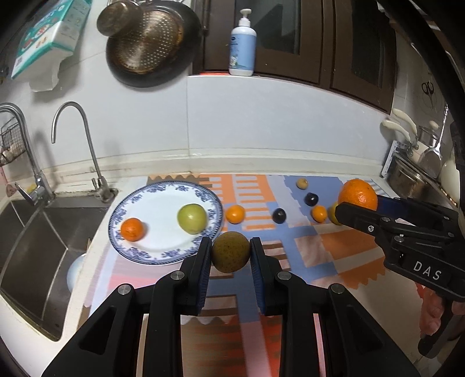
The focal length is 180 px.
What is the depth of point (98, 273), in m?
0.204
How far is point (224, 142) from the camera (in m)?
0.434
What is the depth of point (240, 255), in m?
0.105
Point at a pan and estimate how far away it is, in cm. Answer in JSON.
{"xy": [144, 58], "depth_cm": 24.8}
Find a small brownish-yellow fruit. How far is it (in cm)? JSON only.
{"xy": [230, 251], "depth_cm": 10.5}
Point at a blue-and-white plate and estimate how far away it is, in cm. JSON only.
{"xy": [155, 203], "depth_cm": 34.4}
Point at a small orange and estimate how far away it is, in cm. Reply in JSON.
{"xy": [356, 191], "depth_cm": 12.7}
